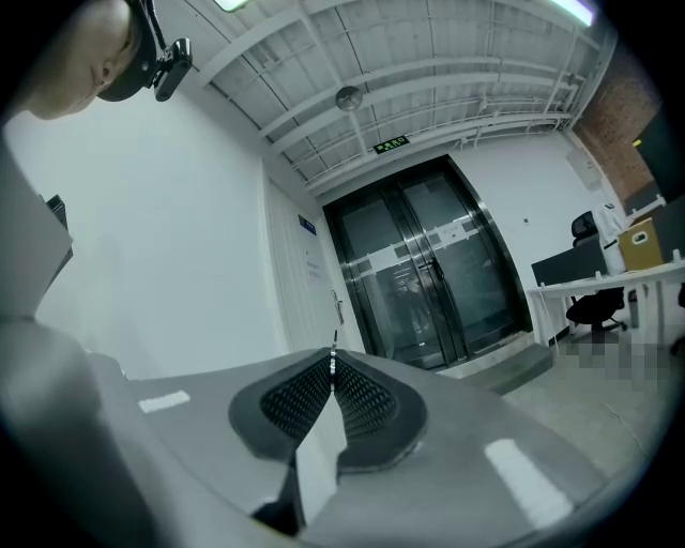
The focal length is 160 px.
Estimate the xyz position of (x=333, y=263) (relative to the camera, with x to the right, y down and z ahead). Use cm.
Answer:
(-7.9, -6.5, 171.2)

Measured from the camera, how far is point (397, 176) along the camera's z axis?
1.879 metres

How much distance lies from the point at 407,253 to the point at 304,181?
150.3 cm

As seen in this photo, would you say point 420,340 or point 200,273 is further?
point 420,340

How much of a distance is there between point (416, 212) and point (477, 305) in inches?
50.31

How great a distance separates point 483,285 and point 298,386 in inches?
81.79

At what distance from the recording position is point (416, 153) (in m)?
1.782

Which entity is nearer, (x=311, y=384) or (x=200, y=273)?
(x=311, y=384)

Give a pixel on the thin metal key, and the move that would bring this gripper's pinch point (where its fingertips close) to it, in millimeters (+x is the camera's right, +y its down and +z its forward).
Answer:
[333, 358], offset (2, 4, -10)

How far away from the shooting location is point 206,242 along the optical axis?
1.571ft

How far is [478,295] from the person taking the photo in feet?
4.664

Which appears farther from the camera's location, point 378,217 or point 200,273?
point 378,217

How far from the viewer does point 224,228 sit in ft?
1.890

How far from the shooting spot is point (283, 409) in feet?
0.193

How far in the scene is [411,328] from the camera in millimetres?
1641

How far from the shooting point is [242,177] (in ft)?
2.507

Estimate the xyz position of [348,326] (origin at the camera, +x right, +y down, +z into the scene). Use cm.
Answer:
(7.3, 54.8, 149.3)

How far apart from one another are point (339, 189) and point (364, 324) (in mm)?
1783
